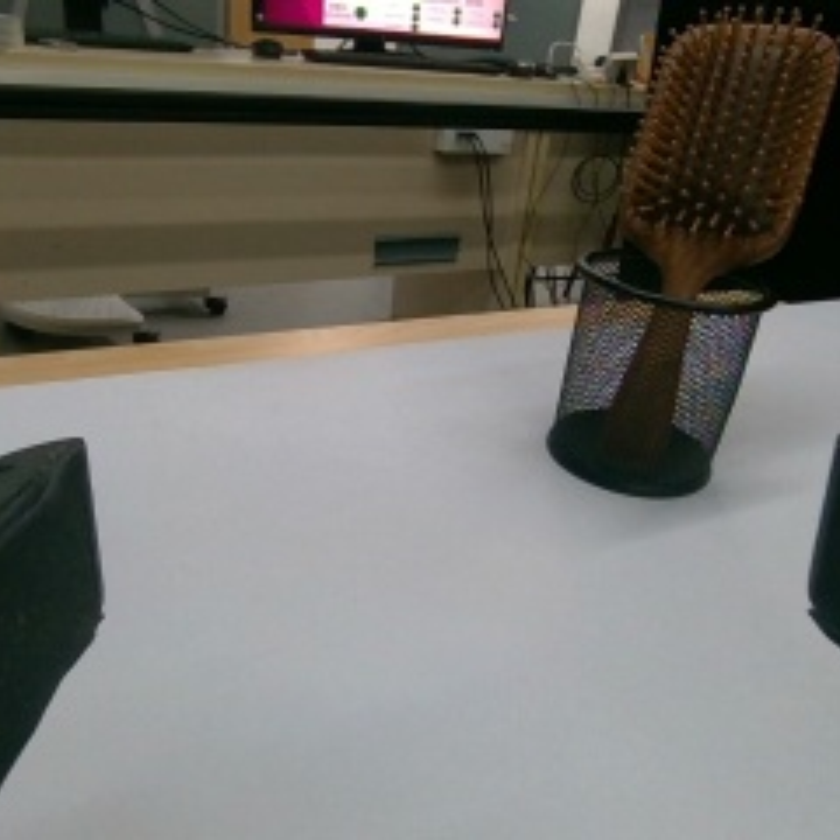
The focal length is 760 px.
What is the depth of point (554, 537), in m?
0.328
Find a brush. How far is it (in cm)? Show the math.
Location: (719, 166)
Opposite edges: (622, 214), (767, 256)
Apparent size = sqrt((767 - 622)**2 + (256 - 214)**2) = 151 px
Real size ~ 7.0 cm
Distance from the camera = focal length * real size / apparent size = 760 * 7.0 / 151 = 35.2 cm
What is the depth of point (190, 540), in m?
0.306
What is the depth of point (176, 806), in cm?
20.3
